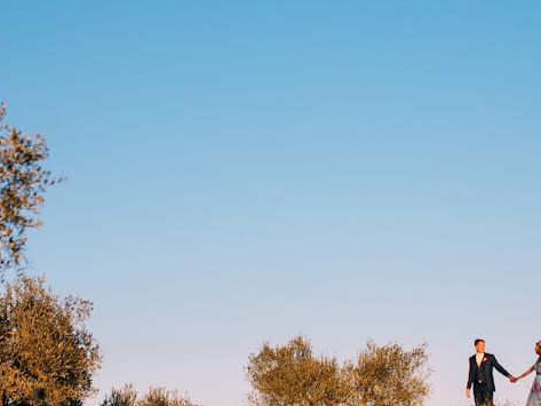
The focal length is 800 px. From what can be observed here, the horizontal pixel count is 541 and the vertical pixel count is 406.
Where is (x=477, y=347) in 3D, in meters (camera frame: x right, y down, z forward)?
(6.40, 4.45, 24.43)

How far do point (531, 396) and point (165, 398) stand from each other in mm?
30378

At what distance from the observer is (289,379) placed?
59.9 m

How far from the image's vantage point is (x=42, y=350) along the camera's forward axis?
43273 millimetres

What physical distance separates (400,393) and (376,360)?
120 inches

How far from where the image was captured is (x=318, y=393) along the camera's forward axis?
5963cm

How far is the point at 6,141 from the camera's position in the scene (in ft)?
71.6

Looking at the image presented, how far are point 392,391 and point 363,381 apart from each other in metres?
2.31

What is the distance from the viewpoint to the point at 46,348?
4345 cm

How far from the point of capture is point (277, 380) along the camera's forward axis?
60.2 metres

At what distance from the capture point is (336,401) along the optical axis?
59.2m

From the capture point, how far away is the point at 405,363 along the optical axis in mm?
59683

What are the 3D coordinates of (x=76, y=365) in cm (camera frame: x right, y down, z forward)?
(-1033, 868, 4473)

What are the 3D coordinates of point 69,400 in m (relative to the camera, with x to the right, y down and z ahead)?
(-10.66, 10.55, 44.72)

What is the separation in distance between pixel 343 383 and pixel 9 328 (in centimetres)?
2525

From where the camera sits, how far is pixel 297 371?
2357 inches
